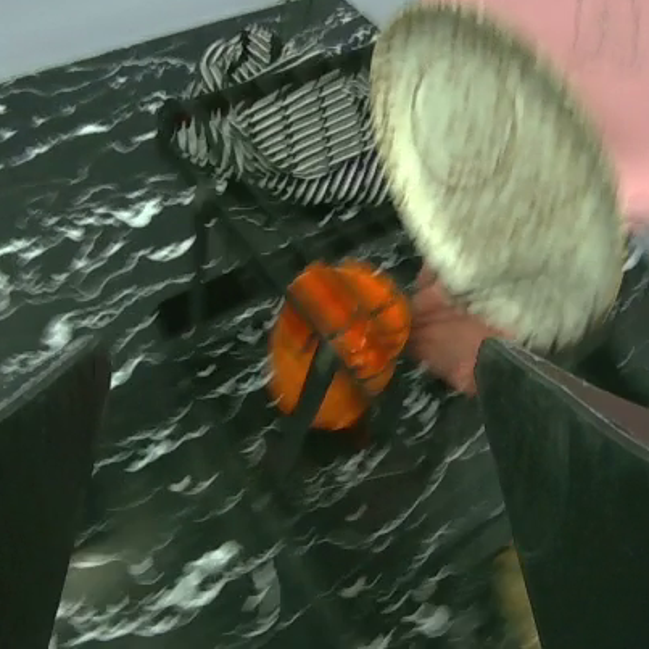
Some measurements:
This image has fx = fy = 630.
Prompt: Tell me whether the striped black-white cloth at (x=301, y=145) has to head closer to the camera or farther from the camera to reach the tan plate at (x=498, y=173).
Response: closer

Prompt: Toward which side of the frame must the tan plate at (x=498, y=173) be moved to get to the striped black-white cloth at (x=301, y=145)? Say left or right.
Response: left

